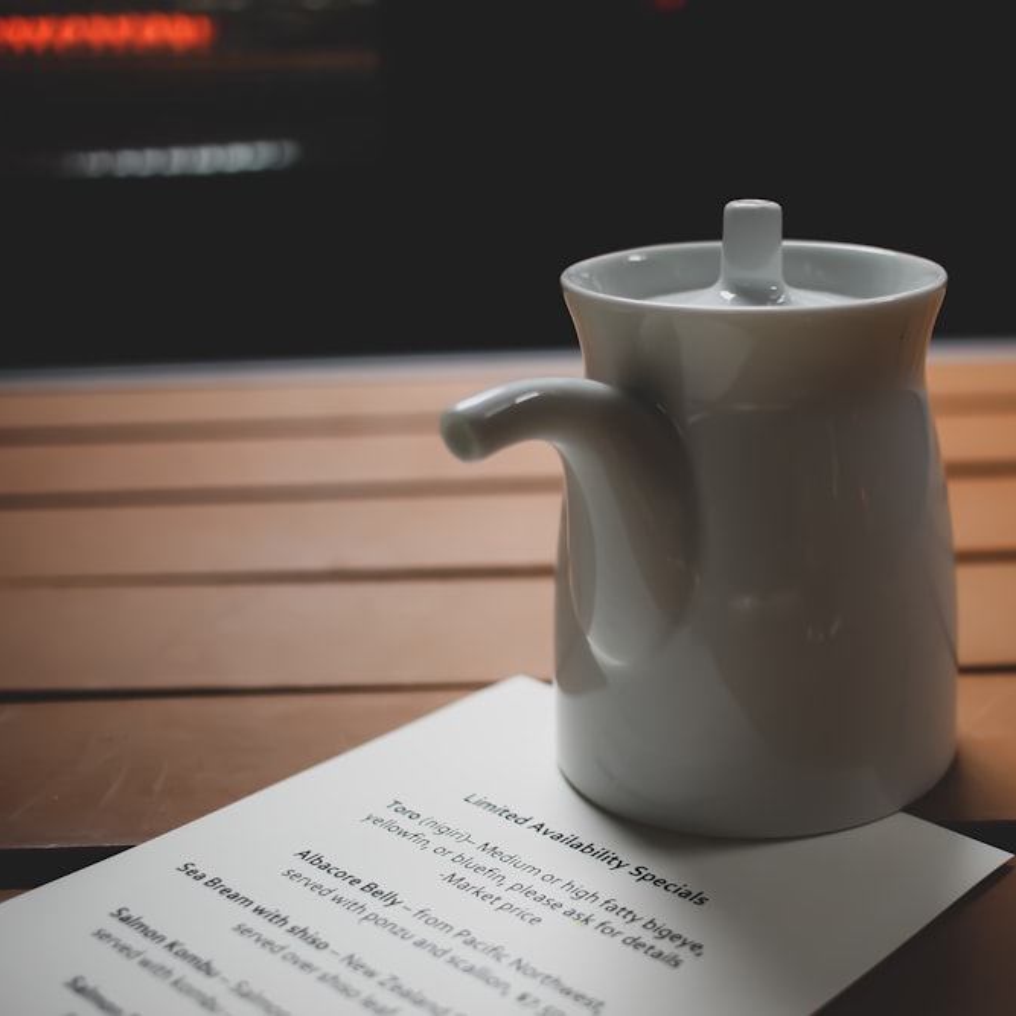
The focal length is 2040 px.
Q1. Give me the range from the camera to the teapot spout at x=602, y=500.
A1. Roughly 11.8 inches

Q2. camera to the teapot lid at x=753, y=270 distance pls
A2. Roughly 12.1 inches

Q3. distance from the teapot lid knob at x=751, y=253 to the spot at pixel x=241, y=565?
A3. Roughly 6.3 inches

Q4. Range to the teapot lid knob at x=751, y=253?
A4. Roughly 12.1 inches

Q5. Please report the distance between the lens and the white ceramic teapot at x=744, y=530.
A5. Roughly 11.6 inches

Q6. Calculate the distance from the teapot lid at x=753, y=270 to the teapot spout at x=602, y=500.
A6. Roughly 1.6 inches

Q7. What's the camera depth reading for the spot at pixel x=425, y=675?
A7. Roughly 14.4 inches

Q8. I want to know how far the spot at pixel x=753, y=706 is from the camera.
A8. Roughly 11.8 inches

